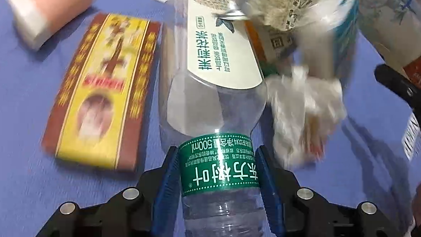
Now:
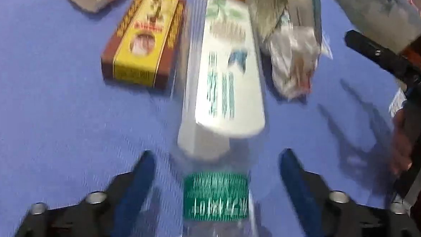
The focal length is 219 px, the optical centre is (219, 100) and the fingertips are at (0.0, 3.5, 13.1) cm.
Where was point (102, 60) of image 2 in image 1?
[43, 148]
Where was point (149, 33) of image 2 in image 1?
[105, 93]
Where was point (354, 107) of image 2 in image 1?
[365, 153]
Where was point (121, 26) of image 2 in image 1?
[66, 86]
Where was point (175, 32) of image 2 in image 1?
[142, 86]
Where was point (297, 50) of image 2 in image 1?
[313, 114]
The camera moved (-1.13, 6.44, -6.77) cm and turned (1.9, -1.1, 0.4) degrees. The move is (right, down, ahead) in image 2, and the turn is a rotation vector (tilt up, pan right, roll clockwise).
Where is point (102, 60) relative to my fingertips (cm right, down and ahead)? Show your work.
Same point in image 1: (43, 148)
Lens distortion: too large to triangulate
Depth ≈ 16.1 cm
Right of the camera ≈ -9.6 cm
Down from the camera ≈ -3.3 cm
Offset = (right, down, depth) − fingertips = (-9.6, -3.3, 16.1) − (0.0, 3.5, 13.1) = (-9.6, -6.8, 3.0) cm
Between the fingers? no
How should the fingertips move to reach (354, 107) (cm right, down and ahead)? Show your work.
Same point in image 1: (365, 153)
Lens distortion: too large to triangulate
Depth ≈ 27.8 cm
Right of the camera ≈ 19.9 cm
Down from the camera ≈ 1.1 cm
Offset = (right, down, depth) − fingertips = (19.9, 1.1, 27.8) − (0.0, 3.5, 13.1) = (19.9, -2.4, 14.7) cm
Between the fingers? no
